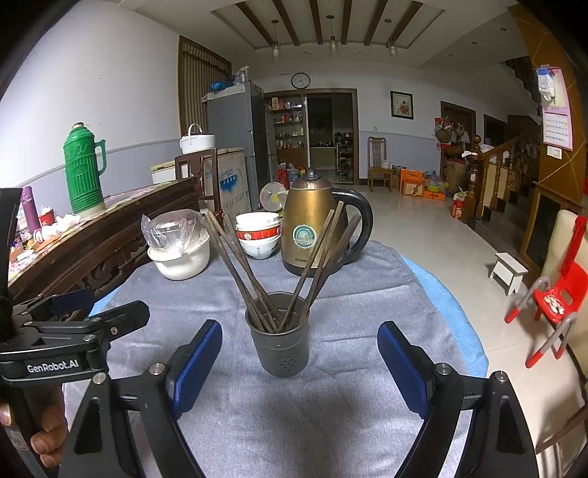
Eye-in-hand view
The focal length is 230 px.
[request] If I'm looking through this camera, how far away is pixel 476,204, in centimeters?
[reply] 222.9 cm
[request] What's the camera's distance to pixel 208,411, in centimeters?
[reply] 23.9 cm
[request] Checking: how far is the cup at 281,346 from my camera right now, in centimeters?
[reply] 25.8 cm
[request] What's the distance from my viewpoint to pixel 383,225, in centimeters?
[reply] 234.9 cm
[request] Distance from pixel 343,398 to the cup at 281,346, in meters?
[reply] 0.114 m
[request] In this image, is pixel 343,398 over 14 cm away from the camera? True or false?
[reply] True
